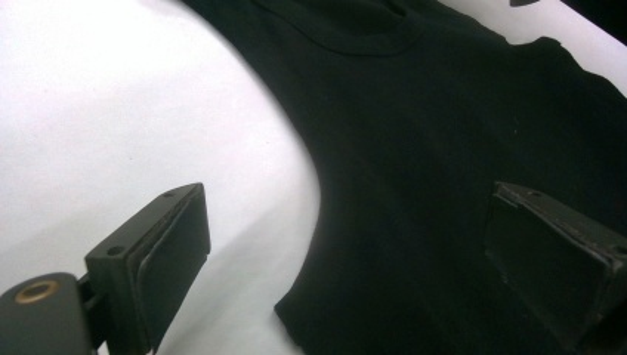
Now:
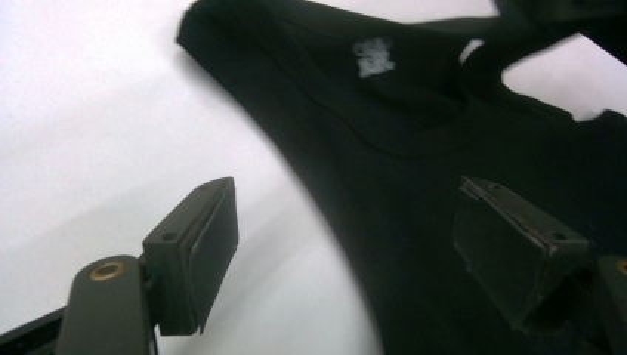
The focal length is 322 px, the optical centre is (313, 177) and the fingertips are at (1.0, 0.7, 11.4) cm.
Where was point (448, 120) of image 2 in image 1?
[391, 30]
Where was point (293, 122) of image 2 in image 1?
[248, 22]
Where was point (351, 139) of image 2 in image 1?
[299, 37]
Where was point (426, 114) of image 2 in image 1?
[370, 24]
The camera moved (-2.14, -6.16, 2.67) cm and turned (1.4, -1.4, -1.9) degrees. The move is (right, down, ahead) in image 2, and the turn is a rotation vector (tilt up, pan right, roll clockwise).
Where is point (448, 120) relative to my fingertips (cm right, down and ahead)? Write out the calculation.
Same point in image 1: (391, 30)
Lens distortion: small
With the camera's turn undone = (391, 30) rotated by (-1.4, 1.4, 1.9) degrees = (403, 41)
Parallax in y = 41 - 120 = -79 px
Pixels from centre = 41 - 177 = -136 px
Depth = (focal length * move down - pixels from centre * move ahead) / parallax = (322 * (-6.16) - (-136) * 2.67) / (-79) = (-1983.52 - (-363.12)) / (-79) = -1620.4 / (-79) = 20.5 cm
Right of the camera = (x - centre x) * depth / focal length = (448 - 313) * 20.5 / 322 = 8.6 cm
Down from the camera = (y - centre y) * depth / focal length = (120 - 177) * 20.5 / 322 = -3.6 cm
Offset = (right, down, depth) - fingertips = (8.6, -3.6, 20.5) - (1.0, 0.7, 11.4) = (7.6, -4.3, 9.1) cm
Between the fingers? no
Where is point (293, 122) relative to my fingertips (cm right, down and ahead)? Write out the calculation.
Same point in image 1: (248, 22)
Lens distortion: small
With the camera's turn undone = (248, 22) rotated by (-1.4, 1.4, 1.9) degrees = (262, 30)
Parallax in y = 30 - 122 = -92 px
Pixels from centre = 30 - 177 = -147 px
Depth = (focal length * move down - pixels from centre * move ahead) / parallax = (322 * (-6.16) - (-147) * 2.67) / (-92) = (-1983.52 - (-392.49)) / (-92) = -1591.03 / (-92) = 17.3 cm
Right of the camera = (x - centre x) * depth / focal length = (293 - 313) * 17.3 / 322 = -1.1 cm
Down from the camera = (y - centre y) * depth / focal length = (122 - 177) * 17.3 / 322 = -3.0 cm
Offset = (right, down, depth) - fingertips = (-1.1, -3.0, 17.3) - (1.0, 0.7, 11.4) = (-2.1, -3.7, 5.9) cm
Between the fingers? no
